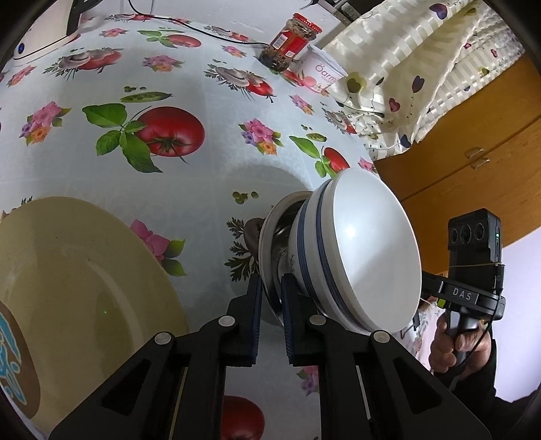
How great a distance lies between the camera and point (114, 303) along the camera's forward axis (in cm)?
8.0

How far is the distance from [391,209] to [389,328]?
96 millimetres

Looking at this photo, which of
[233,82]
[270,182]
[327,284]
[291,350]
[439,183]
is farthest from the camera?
[439,183]

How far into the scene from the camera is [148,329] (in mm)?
83

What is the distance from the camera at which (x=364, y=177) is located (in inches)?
5.41

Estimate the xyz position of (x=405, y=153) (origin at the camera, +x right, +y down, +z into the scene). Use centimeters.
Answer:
(68.8, -36.9, 83.4)

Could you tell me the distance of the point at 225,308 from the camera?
13.6cm

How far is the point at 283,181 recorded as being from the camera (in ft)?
0.706

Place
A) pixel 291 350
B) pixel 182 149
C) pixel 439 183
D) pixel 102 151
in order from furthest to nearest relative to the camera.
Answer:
pixel 439 183, pixel 182 149, pixel 102 151, pixel 291 350

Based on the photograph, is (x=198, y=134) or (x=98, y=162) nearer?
(x=98, y=162)

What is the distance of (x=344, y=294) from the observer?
0.090m

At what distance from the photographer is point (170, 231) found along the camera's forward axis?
0.439 ft

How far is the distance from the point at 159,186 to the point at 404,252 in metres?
0.200

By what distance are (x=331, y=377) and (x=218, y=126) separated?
8.69 inches

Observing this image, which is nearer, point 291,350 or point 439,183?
point 291,350

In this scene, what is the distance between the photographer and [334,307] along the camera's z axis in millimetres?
96

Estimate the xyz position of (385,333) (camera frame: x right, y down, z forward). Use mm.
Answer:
(46, 42, 65)

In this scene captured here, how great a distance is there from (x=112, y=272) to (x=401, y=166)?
1.131m

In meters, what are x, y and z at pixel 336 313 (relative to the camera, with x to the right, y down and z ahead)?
(0.035, 0.044, 0.096)

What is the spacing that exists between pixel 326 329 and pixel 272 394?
110mm

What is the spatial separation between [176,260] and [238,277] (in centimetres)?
4.7

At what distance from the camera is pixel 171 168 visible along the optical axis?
0.149 meters

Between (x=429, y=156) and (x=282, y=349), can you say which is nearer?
(x=282, y=349)
